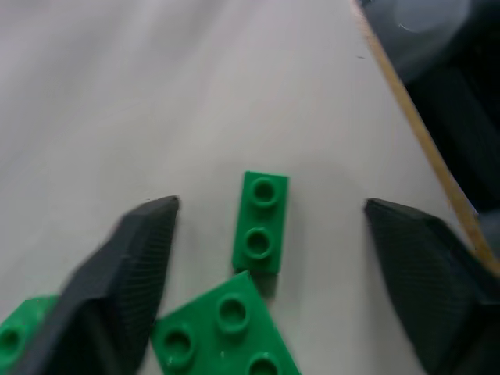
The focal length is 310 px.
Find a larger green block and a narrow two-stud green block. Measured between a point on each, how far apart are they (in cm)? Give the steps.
Larger green block: pixel (227, 332), depth ≈ 7.8 cm
Narrow two-stud green block: pixel (262, 223), depth ≈ 9.7 cm
Offset across the image ≈ 2.7 cm
Depth offset = 9.7 - 7.8 = 1.9 cm
Total distance = √(offset across the image² + depth offset²) = √(2.7² + 1.9²) = 3.3 cm
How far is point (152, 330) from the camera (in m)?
0.08
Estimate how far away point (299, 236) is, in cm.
10.2
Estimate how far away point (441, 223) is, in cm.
7.3
